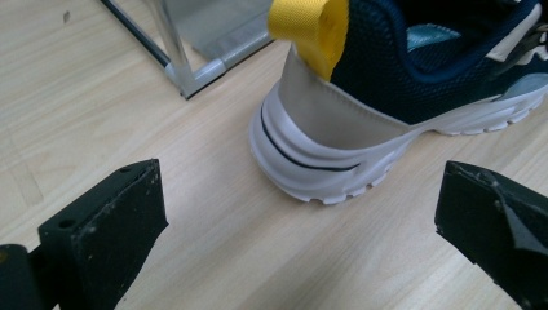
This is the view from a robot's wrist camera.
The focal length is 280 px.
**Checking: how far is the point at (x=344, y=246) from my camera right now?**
6.0 in.

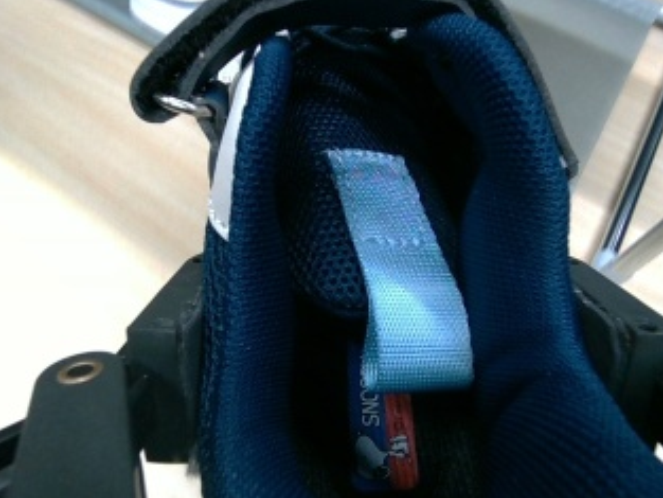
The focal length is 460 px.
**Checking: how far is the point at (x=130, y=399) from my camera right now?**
2.4 in.

